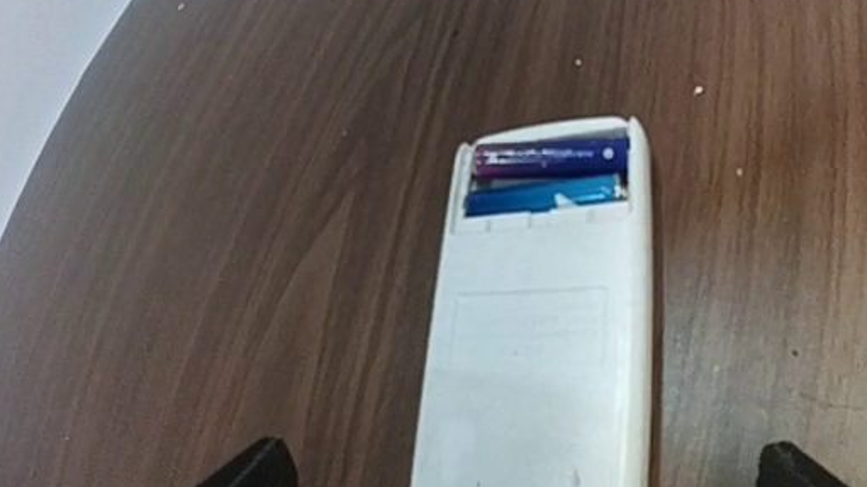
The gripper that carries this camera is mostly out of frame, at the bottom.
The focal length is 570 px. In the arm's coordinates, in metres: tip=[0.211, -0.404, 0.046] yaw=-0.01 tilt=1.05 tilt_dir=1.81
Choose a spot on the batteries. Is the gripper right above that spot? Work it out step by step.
Batteries: at (547, 180)
Where the gripper would land: (556, 485)
Offset right in the picture ≈ -0.002 m
Offset up in the picture ≈ 0.075 m
Picture right, in the arm's axes = (cos(yaw), sin(yaw)) = (cos(-0.01), sin(-0.01)) = (1.000, -0.010)
Picture up, in the arm's axes = (-sin(yaw), cos(yaw)) = (0.010, 1.000)
Move = offset right * picture right + offset up * picture up = -0.002 * (1.000, -0.010) + 0.075 * (0.010, 1.000) = (-0.001, 0.075) m
Target = tip + move = (0.211, -0.404) + (-0.001, 0.075) = (0.210, -0.329) m
Distance to move = sqrt((-0.001)^2 + 0.075^2) = 0.075 m
Lined up (within 0.02 m)? 0.075 >= 0.02, so no
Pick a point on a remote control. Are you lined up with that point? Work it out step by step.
Remote control: at (538, 389)
Where the gripper would land: (556, 485)
Offset right in the picture ≈ -0.004 m
Offset up in the picture ≈ 0.021 m
Picture right, in the arm's axes = (cos(yaw), sin(yaw)) = (cos(-0.01), sin(-0.01)) = (1.000, -0.010)
Picture up, in the arm's axes = (-sin(yaw), cos(yaw)) = (0.010, 1.000)
Move = offset right * picture right + offset up * picture up = -0.004 * (1.000, -0.010) + 0.021 * (0.010, 1.000) = (-0.004, 0.021) m
Target = tip + move = (0.211, -0.404) + (-0.004, 0.021) = (0.207, -0.383) m
Distance to move = sqrt((-0.004)^2 + 0.021^2) = 0.021 m
Lined up (within 0.02 m)? 0.021 >= 0.02, so no
